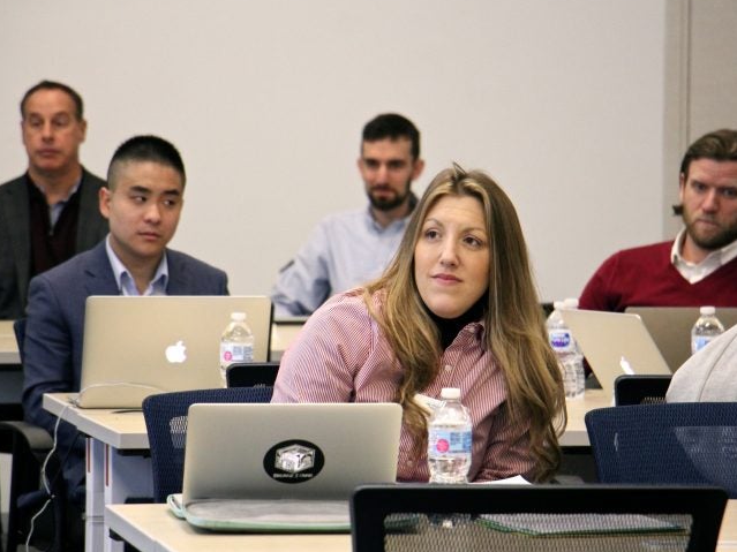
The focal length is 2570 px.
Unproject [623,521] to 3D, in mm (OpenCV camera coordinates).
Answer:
(267, 257, 2688)

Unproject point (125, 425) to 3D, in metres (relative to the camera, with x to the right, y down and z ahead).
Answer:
(-0.56, 0.35, 5.93)

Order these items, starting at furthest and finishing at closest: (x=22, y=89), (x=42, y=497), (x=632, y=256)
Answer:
(x=22, y=89) > (x=632, y=256) > (x=42, y=497)

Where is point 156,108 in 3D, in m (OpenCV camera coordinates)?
(-1.02, -0.81, 12.40)

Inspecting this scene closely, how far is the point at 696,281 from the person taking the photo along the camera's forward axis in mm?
8715

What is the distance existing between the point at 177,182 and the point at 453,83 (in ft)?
17.2

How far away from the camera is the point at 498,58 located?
13.2m

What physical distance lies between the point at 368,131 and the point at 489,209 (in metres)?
6.87

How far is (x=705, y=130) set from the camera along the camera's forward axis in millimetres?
13567

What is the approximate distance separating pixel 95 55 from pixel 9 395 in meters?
4.20

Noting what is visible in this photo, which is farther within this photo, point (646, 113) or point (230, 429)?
point (646, 113)

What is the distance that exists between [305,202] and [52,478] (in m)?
6.08

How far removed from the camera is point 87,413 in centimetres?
641

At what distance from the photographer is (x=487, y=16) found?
13.2 meters

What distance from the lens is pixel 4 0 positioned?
12.1m

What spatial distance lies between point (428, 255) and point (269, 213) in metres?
7.69

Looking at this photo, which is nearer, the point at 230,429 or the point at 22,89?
the point at 230,429

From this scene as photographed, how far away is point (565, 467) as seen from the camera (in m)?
7.06

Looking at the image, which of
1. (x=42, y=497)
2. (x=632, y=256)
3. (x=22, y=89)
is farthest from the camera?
(x=22, y=89)

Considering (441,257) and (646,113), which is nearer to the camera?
(441,257)

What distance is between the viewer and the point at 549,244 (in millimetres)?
13345

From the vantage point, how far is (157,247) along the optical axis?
7.76 m

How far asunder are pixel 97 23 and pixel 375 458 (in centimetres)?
872
